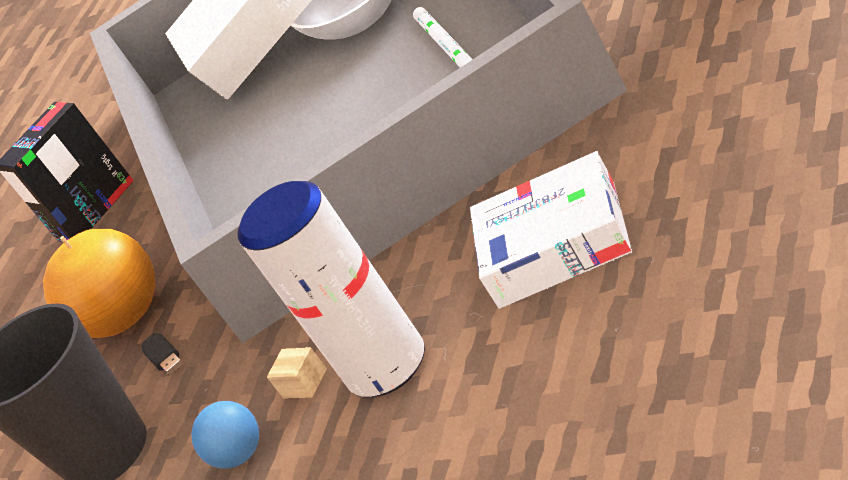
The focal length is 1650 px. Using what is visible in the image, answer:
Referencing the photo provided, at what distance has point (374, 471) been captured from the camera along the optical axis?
92.3cm

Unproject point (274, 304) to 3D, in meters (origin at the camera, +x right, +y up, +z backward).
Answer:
(-0.097, -0.042, -1.067)

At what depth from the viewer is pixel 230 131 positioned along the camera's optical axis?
1282mm

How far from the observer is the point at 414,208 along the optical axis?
1066 millimetres

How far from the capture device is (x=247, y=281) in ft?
3.452

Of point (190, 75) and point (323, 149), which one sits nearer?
point (323, 149)

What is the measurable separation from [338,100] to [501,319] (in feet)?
1.079

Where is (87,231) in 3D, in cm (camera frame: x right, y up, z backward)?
(-23.2, 0.6, -113.7)

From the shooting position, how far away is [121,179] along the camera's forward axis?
129.5 cm

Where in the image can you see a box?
(64, 171)

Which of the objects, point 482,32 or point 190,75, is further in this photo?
point 190,75

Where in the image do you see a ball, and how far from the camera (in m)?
[225, 434], 0.958 m

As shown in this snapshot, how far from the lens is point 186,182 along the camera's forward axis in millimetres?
1212

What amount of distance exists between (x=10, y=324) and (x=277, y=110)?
317 millimetres

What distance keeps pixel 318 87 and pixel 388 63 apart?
62mm

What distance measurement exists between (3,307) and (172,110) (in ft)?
0.715

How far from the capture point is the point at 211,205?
3.982 feet

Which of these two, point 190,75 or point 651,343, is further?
point 190,75

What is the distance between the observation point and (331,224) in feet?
2.973
